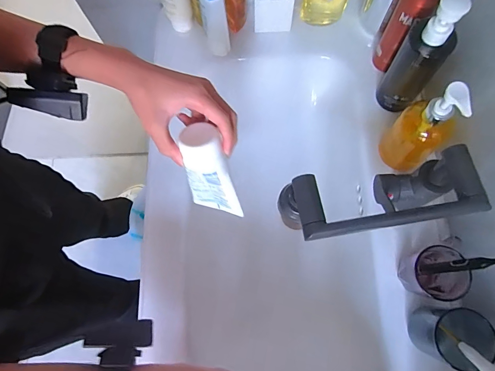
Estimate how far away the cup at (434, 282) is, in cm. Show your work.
Edge pixels: (397, 273), (472, 273)
True span ≈ 10.3 cm
Apparent span = 472 - 397 = 75 px
Focal length ≈ 340 px
Depth = focal length · true span / apparent span = 340 · 10.3 / 75 = 46.7 cm
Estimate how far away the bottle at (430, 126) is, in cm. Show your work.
Edge pixels: (383, 162), (468, 88)
True span ≈ 15.5 cm
Apparent span = √((468 - 383)² + (162 - 88)²) = 113 px
Depth = focal length · true span / apparent span = 340 · 15.5 / 113 = 46.6 cm
